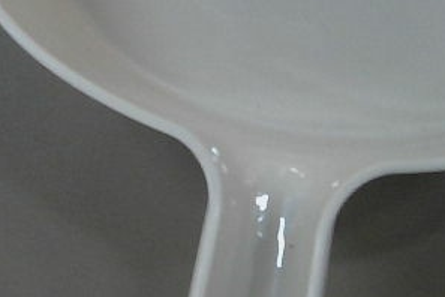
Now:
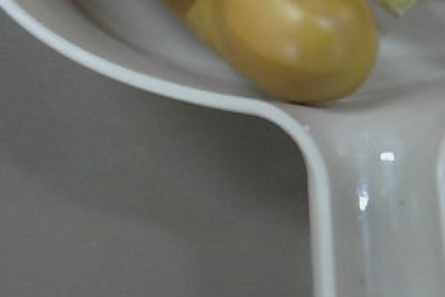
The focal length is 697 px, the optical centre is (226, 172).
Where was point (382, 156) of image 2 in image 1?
moved
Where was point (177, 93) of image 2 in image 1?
moved
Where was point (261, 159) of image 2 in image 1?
hidden
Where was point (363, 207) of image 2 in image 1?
moved
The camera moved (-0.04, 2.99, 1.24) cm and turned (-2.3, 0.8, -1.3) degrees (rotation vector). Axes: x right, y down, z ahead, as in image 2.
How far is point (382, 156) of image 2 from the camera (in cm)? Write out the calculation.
In image 1: it moved, so can't triangulate
Depth by eye ≈ 16.5 cm
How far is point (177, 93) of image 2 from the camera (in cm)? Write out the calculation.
In image 1: it moved, so can't triangulate
Depth by eye ≈ 16.6 cm
